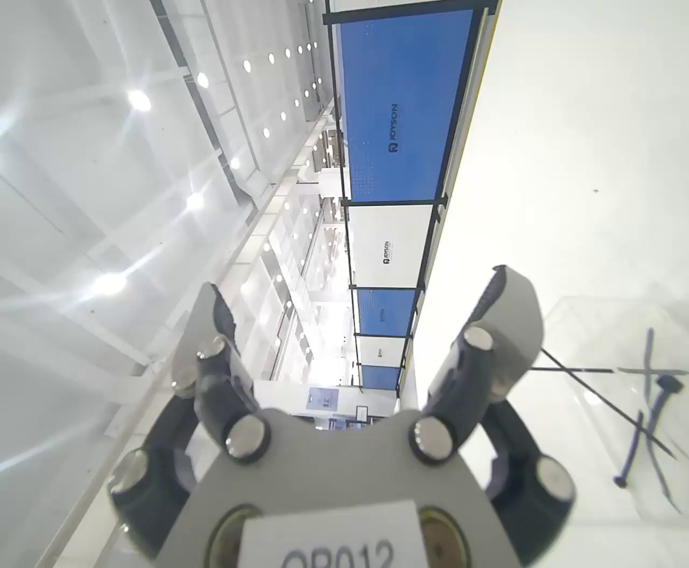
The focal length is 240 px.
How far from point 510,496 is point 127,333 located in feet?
13.593

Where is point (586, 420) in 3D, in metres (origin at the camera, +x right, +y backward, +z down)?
(0.157, -0.164, 0.106)

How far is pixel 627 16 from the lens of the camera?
0.441 feet

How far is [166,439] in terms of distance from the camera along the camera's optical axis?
7.0cm

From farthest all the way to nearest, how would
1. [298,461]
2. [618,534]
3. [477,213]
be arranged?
[477,213], [618,534], [298,461]

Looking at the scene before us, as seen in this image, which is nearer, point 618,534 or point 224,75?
point 618,534

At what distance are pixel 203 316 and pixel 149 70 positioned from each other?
4.104 m

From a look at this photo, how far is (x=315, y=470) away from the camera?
54 mm

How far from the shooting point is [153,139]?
2.856m

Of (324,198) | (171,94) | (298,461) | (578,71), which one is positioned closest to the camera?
(298,461)

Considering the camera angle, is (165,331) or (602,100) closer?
(602,100)

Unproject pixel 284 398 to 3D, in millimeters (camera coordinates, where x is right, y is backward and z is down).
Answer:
(-1225, -3968, 2196)

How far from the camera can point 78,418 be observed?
8.272 ft

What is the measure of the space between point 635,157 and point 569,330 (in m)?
0.119

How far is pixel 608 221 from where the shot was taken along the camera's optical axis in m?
0.149

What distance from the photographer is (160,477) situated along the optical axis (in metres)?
0.062

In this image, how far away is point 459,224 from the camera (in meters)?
0.430

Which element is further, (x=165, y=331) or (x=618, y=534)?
(x=165, y=331)

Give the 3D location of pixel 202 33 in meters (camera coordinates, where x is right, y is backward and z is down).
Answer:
(-2.064, -3.172, -3.100)

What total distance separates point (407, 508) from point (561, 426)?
224 millimetres

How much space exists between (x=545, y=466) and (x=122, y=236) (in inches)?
153.78

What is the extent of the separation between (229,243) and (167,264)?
105.2 centimetres

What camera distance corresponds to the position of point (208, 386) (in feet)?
0.232
